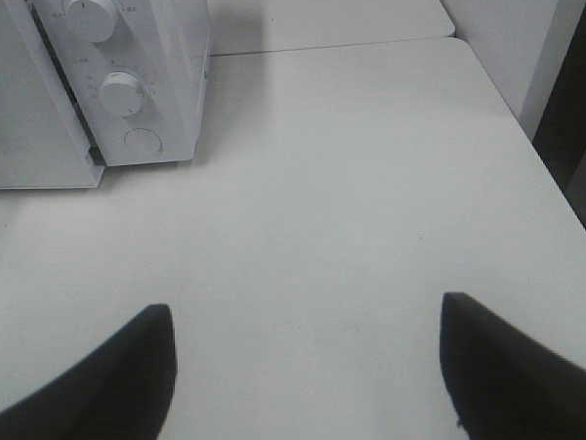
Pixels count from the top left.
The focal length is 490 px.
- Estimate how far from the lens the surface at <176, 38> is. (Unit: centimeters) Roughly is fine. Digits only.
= 46
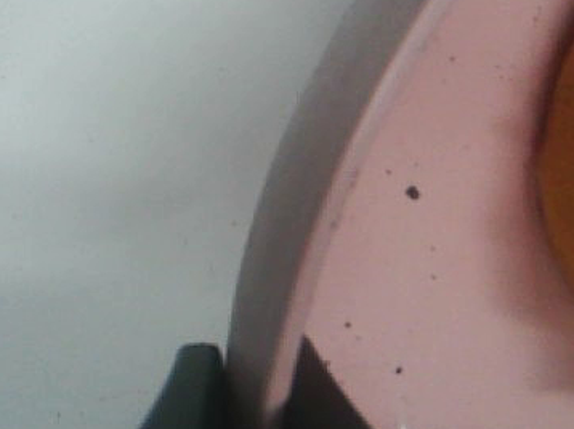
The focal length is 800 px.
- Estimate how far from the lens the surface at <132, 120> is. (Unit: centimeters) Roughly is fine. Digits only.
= 20
